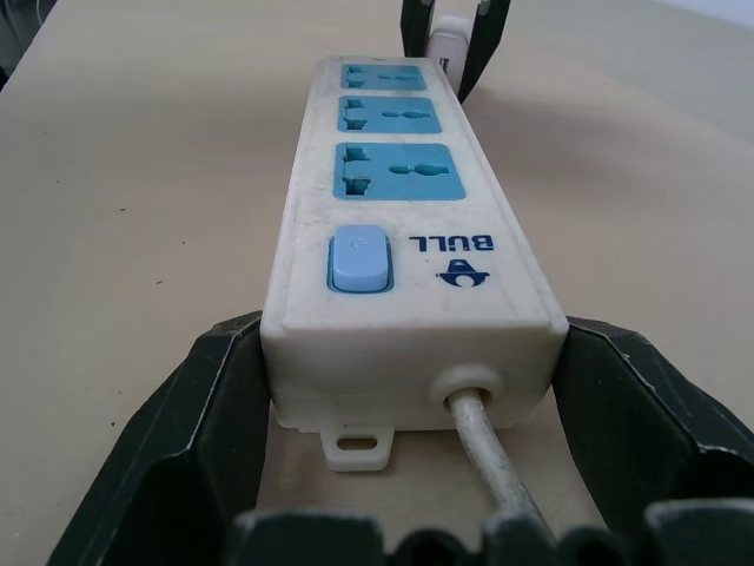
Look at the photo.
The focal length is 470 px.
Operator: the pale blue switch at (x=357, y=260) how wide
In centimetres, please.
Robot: roughly 1.0 centimetres
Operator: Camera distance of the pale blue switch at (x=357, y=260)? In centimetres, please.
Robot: roughly 8.6 centimetres
